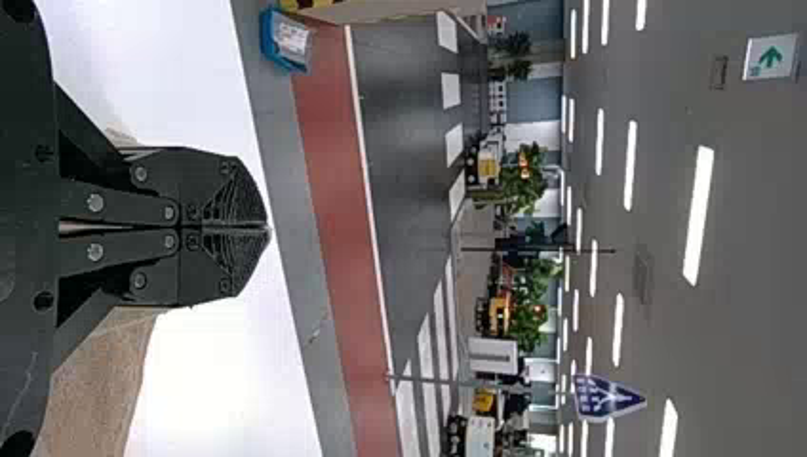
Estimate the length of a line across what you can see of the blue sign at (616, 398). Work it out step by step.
Real size ≈ 48.4 cm
Edges: (577, 398), (646, 398)
Size in the image = 646 - 577 = 69 px
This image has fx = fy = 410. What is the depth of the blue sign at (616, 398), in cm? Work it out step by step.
Depth = focal length × real size / size in the image = 410 × 48.4 / 69 = 287.6 cm
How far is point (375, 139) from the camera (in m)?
3.405
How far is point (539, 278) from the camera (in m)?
13.299
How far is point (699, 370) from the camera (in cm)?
367.0
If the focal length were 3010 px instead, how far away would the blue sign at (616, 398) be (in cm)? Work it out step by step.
Depth = focal length × real size / size in the image = 3010 × 48.4 / 69 = 2111.4 cm
